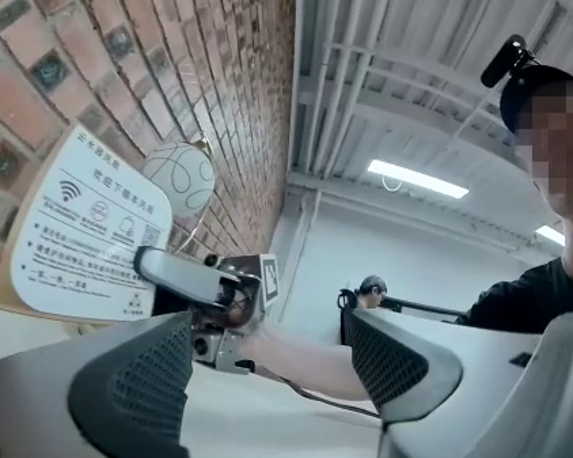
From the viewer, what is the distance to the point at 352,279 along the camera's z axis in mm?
2956

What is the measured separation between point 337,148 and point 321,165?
0.411 metres

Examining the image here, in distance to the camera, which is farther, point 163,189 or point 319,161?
point 319,161

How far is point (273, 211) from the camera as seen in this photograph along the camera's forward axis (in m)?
2.388

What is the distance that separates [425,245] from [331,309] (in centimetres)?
190.5

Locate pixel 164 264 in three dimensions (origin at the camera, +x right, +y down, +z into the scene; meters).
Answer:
(-0.097, 0.030, 0.149)

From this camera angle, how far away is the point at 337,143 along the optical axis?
2.037 m

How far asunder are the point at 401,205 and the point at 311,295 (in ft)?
6.214

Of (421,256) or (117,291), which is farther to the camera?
(421,256)

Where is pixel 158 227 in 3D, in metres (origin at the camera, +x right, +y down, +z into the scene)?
(-0.108, 0.001, 0.155)

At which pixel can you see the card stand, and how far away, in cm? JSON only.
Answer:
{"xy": [88, 226], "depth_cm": 10.0}

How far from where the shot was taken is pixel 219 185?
2.414 ft

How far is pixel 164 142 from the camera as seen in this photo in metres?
0.381

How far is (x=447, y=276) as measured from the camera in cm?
300.7

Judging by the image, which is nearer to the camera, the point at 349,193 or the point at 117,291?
the point at 117,291

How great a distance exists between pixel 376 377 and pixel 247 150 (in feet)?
3.188

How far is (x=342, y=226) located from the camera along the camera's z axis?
3169mm

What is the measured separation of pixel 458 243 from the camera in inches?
124.25
